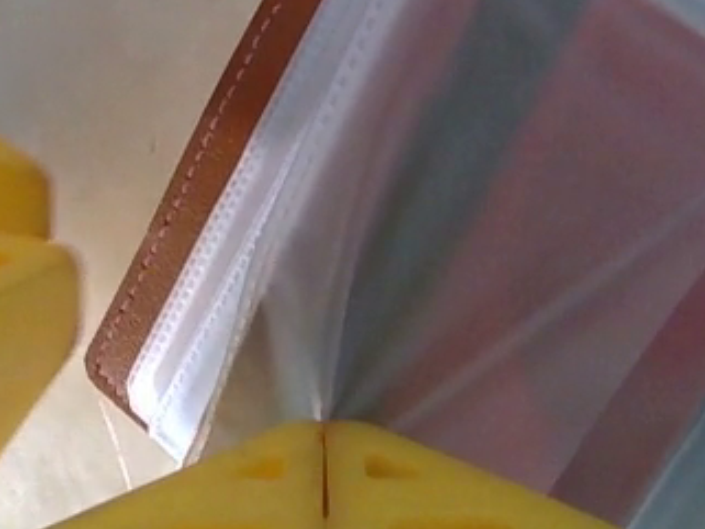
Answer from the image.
Which sits closer to the frame's left border: the red card at (644,156) or the black card at (479,134)?
(1) the black card
(2) the red card
1
From the camera's view, which side of the red card at (644,156) should you push, right or left, to slide it away from the black card at (479,134)?
(1) right
(2) left
2
